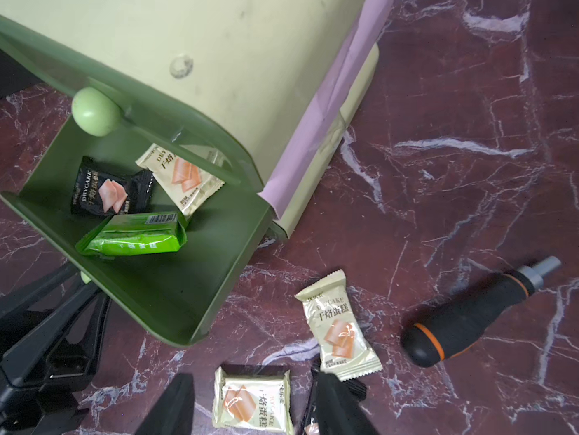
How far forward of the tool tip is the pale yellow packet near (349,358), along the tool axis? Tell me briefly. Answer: 0.118 metres or so.
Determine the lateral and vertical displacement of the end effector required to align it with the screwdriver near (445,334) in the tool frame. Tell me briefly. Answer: Move the gripper 0.161 metres right and 0.091 metres down.
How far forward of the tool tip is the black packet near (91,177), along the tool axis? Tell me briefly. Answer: 0.194 metres or so.
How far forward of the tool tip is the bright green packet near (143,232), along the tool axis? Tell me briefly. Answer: 0.122 metres or so.
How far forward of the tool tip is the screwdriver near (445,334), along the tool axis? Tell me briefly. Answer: 0.111 metres or so.
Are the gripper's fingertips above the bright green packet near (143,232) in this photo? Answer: No.
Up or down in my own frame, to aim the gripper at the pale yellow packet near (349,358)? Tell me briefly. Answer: You'd move down.
